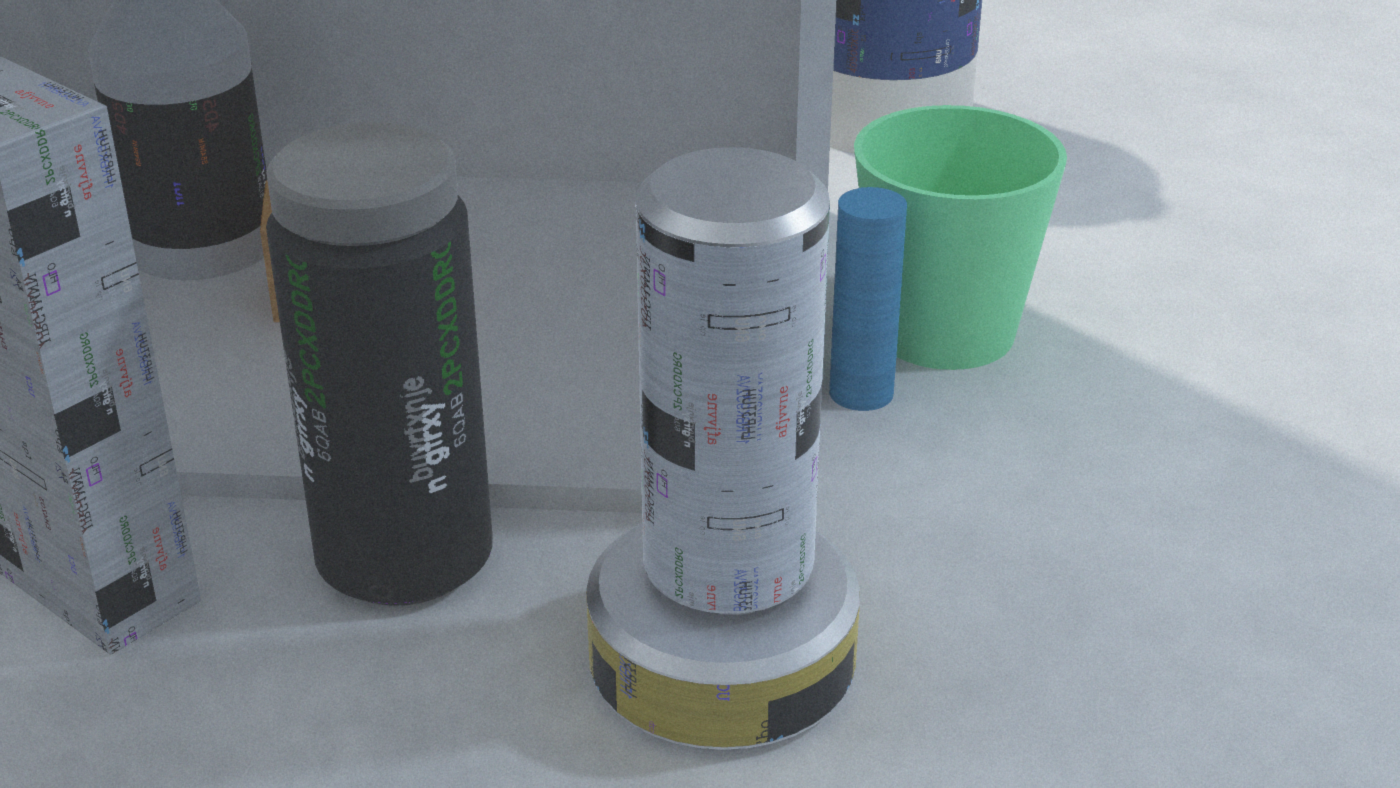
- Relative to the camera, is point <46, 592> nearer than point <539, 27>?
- Yes
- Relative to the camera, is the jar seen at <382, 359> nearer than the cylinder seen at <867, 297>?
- Yes
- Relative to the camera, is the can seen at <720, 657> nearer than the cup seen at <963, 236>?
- Yes
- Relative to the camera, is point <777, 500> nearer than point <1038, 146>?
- Yes
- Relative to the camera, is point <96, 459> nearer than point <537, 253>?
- Yes
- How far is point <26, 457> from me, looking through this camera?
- Approximately 57.4cm
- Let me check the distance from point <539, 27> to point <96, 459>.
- Approximately 32.9cm
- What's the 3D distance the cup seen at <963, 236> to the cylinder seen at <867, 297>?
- Approximately 4.4cm
